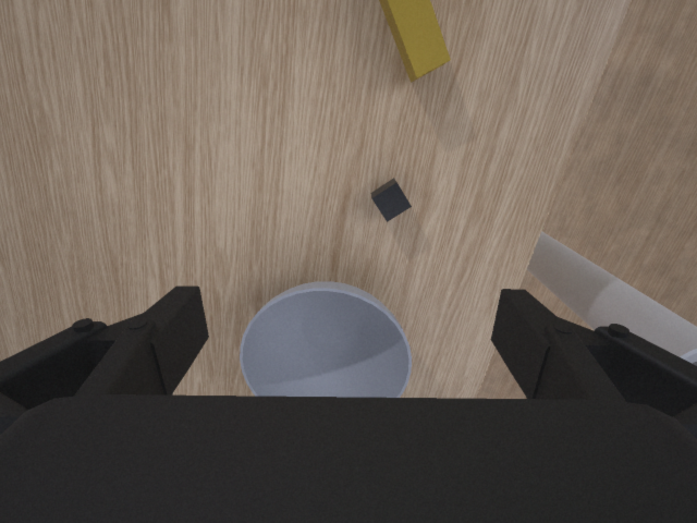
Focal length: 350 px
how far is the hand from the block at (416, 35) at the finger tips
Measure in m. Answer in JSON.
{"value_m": 0.264}

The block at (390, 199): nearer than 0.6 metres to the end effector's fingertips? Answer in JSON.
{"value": true}

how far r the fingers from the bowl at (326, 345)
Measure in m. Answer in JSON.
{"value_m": 0.331}

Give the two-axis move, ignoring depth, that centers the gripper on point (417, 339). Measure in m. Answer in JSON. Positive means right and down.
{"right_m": 0.085, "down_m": 0.200}

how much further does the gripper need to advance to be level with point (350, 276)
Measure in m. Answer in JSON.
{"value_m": 0.260}

